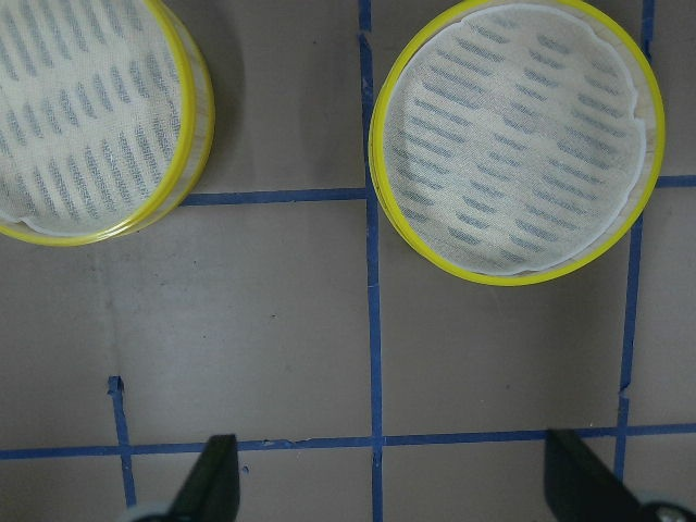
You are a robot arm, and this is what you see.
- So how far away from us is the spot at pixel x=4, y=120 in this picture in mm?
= 410
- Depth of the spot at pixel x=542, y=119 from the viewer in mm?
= 413
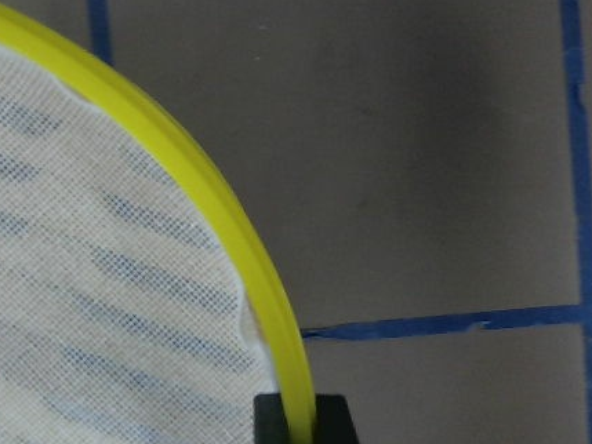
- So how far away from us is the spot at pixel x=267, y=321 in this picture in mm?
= 139
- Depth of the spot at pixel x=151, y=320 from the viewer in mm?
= 168
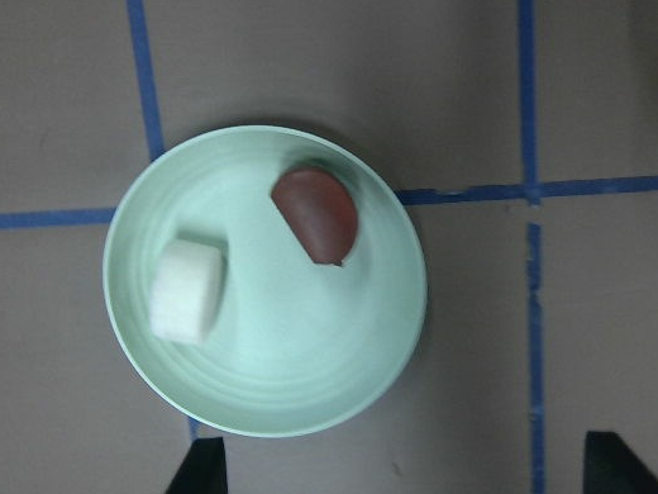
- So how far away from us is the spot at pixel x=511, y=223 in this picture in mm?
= 385
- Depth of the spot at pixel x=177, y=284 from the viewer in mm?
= 356
